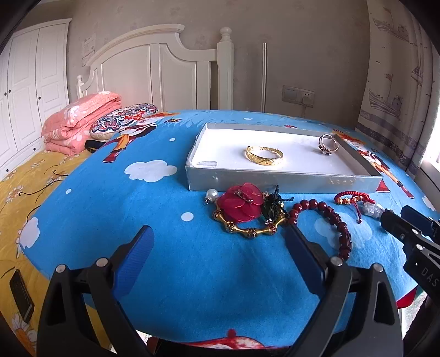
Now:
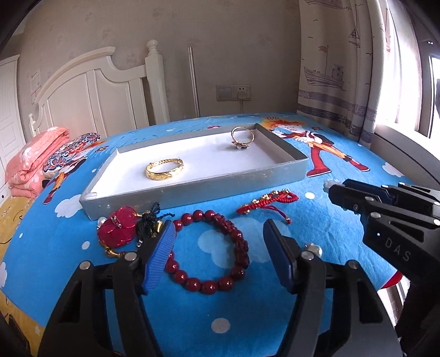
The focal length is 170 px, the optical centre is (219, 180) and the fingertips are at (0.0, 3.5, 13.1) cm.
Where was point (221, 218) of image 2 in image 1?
[332, 210]
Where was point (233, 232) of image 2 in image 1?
[341, 223]
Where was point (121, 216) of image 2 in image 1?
[247, 192]
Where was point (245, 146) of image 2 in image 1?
[329, 153]
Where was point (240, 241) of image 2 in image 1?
[346, 231]
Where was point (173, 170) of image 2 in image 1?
[276, 159]
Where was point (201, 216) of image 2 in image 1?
[315, 205]
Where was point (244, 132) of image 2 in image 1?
[330, 140]
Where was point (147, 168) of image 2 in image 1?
[249, 150]
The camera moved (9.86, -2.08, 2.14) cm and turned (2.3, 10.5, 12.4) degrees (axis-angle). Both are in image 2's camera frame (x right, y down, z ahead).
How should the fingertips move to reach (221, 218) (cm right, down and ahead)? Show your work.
In image 1: (332, 210)
Lens distortion: too large to triangulate
Estimated depth ≈ 15.6 cm
Right of the camera = (x - centre x) * depth / focal length = (221 - 219) * 15.6 / 170 = 0.2 cm
Down from the camera = (y - centre y) * depth / focal length = (218 - 180) * 15.6 / 170 = 3.5 cm
From the fingertips = (right, down, depth) - fingertips = (0.2, 3.5, 15.6) - (0.0, 3.5, 13.1) = (0.2, 0.0, 2.5) cm
If I closed now, would that point be between the fingertips? no
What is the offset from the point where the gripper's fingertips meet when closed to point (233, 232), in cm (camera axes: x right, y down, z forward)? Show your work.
In image 1: (341, 223)
Lens distortion: too large to triangulate
Estimated depth ≈ 14.4 cm
Right of the camera = (x - centre x) * depth / focal length = (233 - 219) * 14.4 / 170 = 1.2 cm
Down from the camera = (y - centre y) * depth / focal length = (232 - 180) * 14.4 / 170 = 4.4 cm
From the fingertips = (right, down, depth) - fingertips = (1.2, 4.4, 14.4) - (0.0, 3.5, 13.1) = (1.2, 0.9, 1.3) cm
If I closed now, would that point be between the fingertips? maybe
